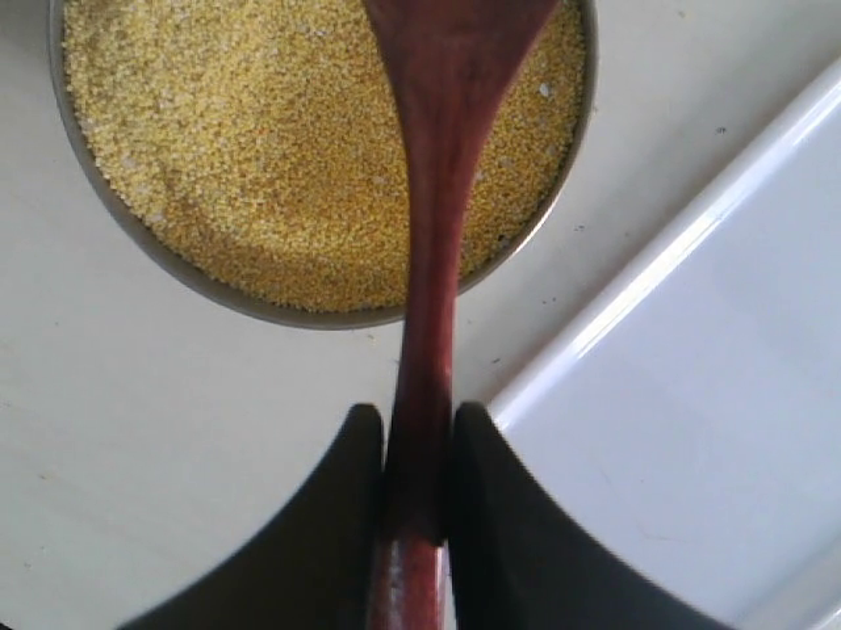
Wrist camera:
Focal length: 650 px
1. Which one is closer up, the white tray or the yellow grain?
yellow grain
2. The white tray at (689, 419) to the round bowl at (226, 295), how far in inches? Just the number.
8.1
